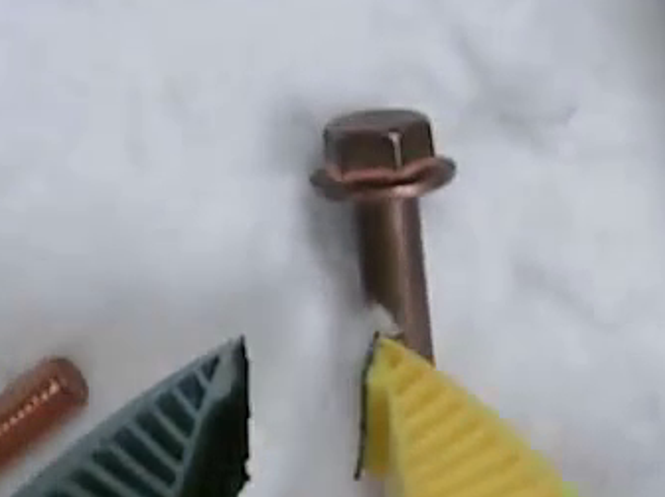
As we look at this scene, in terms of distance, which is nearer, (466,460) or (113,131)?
(466,460)

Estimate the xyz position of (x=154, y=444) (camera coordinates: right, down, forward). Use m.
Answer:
(-0.021, 0.023, 0.106)

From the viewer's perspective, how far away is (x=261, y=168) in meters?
0.127

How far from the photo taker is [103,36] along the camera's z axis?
12.2 centimetres

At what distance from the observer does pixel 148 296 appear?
13.1cm

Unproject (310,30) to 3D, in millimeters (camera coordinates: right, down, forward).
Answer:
(-3, -30, 122)

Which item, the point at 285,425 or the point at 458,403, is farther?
the point at 285,425

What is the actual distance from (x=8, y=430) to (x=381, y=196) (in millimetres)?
64

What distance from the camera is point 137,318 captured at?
13.2 cm

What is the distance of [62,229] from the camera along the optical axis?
0.128 meters

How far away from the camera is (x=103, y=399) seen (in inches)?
5.32

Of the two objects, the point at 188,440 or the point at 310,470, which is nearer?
the point at 188,440

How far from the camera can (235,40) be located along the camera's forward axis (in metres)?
0.122

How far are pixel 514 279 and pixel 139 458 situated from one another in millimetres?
60

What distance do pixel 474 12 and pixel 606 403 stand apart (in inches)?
2.45

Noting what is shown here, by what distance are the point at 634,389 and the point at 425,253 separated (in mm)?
39

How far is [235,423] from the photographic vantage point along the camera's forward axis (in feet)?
0.393

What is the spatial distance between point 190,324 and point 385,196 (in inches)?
1.41

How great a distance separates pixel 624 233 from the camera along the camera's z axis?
13.1 cm

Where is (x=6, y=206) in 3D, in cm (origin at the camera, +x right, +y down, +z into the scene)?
(-4.7, -0.6, 12.7)

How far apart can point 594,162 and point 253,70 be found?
5.0 centimetres
